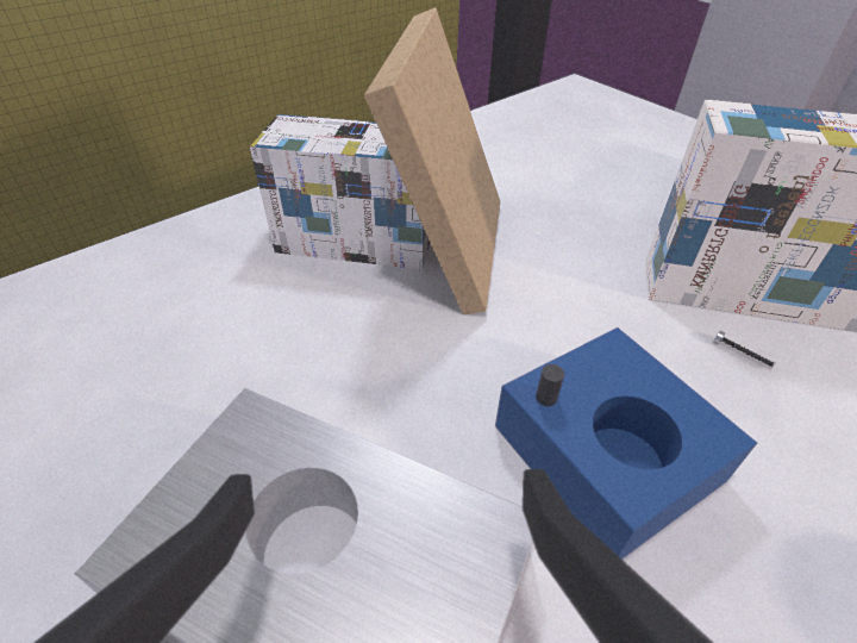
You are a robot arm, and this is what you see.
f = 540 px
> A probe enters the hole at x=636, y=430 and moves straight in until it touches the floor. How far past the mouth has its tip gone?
26 mm
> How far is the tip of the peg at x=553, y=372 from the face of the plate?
18 mm
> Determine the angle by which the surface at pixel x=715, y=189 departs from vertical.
0°
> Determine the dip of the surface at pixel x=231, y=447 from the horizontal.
0°
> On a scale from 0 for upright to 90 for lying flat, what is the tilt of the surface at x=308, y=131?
90°
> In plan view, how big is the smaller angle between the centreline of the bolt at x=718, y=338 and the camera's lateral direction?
44°
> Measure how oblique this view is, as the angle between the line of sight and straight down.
46°
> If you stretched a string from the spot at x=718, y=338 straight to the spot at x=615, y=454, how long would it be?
112 mm
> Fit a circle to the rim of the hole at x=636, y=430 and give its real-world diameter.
38 mm
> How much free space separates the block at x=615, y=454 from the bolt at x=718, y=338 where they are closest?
69 mm
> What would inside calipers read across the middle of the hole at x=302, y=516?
42 mm
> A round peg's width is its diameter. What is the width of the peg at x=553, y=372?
10 mm
